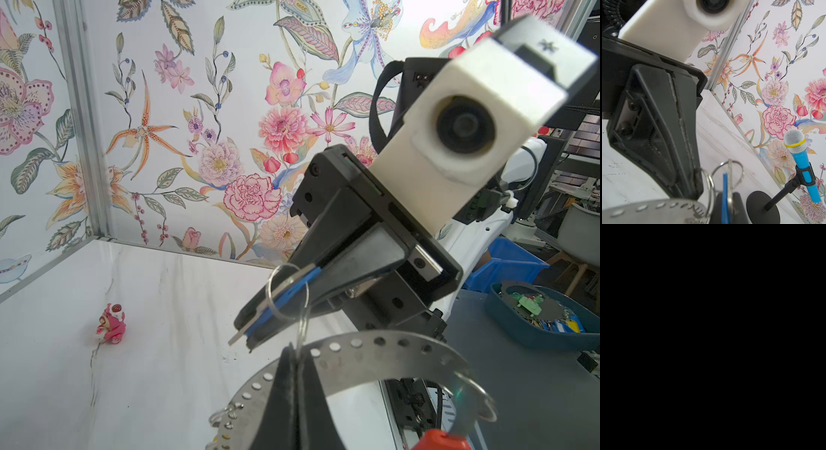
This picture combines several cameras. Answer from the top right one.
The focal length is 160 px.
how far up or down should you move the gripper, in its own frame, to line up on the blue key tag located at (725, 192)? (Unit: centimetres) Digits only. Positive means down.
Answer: -1.5
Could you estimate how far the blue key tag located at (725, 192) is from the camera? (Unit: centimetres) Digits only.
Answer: 8.2
